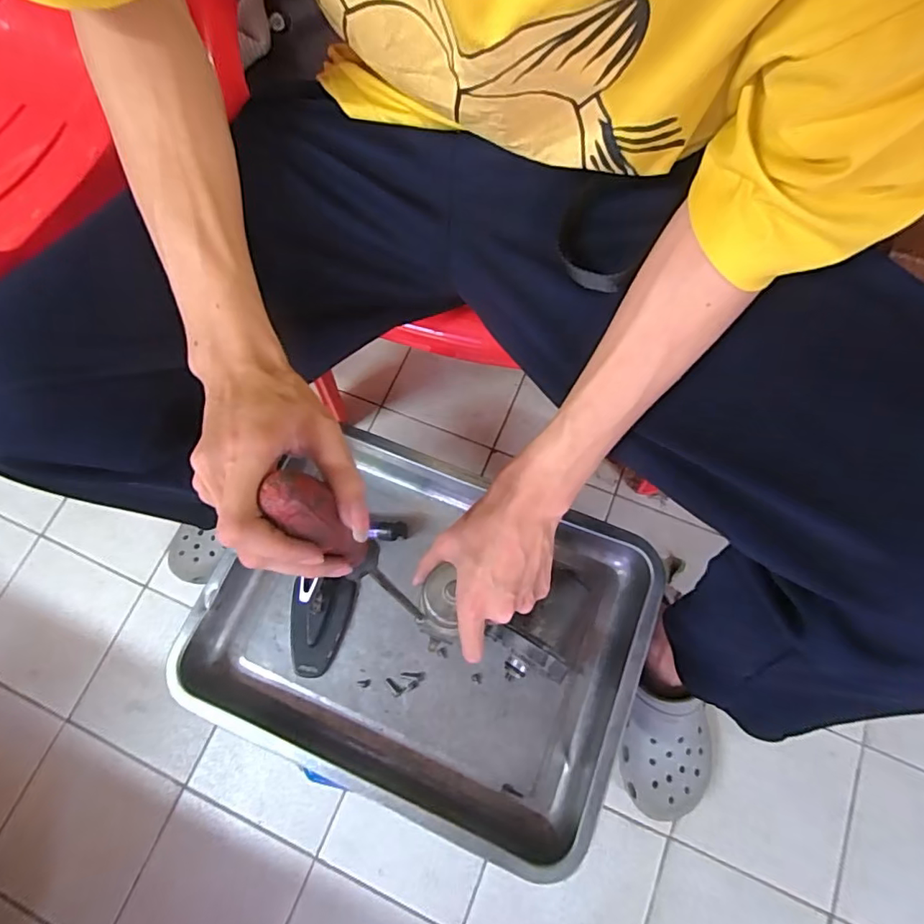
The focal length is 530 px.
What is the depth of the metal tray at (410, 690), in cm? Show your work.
Endpoints: (214, 569), (613, 768)
Real size: about 42.3 cm
Size in the image = sqrt((613 - 214)^2 + (768 - 569)^2) = 446 px
Distance = focal length * real size / size in the image = 530 * 42.3 / 446 = 50.3 cm
